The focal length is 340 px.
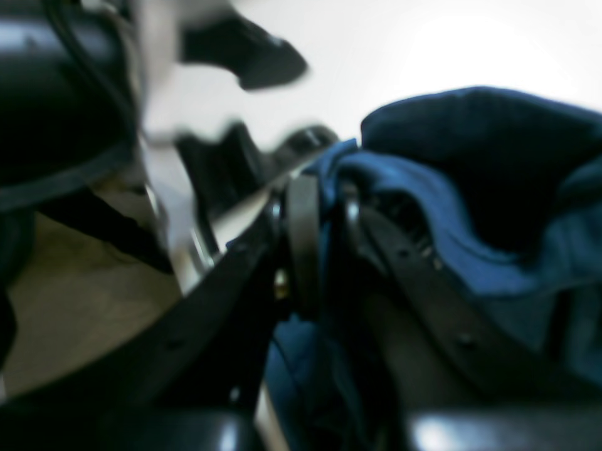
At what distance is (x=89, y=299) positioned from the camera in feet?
4.121

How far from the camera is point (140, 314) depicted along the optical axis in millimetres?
1183

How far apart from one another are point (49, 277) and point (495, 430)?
1619 mm

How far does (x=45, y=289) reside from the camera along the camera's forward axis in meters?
1.325

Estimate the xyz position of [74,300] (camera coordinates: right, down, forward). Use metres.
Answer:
(-0.800, 0.266, 1.273)

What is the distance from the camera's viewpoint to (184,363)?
5.5 cm

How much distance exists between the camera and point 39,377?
1218 mm

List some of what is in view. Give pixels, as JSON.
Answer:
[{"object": "t-shirt", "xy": [581, 218]}]

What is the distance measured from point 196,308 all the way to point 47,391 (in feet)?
0.082

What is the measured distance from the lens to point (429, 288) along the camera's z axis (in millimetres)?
70

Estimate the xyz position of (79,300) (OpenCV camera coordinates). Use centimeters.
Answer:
(-77.6, 26.5, 126.6)

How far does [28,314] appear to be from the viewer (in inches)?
51.53

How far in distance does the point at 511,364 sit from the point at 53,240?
165.8 cm

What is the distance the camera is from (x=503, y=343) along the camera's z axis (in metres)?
0.055

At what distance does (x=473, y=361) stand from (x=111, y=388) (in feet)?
0.176
